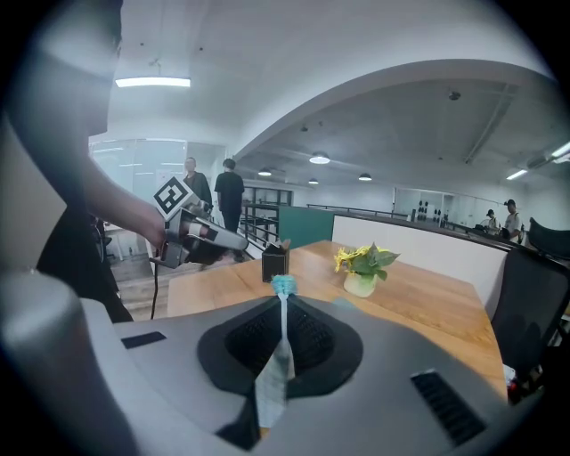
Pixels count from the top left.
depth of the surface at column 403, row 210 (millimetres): 4330
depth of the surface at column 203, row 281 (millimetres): 437
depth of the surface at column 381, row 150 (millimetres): 3410
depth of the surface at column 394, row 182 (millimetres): 4183
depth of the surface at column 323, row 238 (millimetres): 1076
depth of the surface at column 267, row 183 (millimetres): 5328
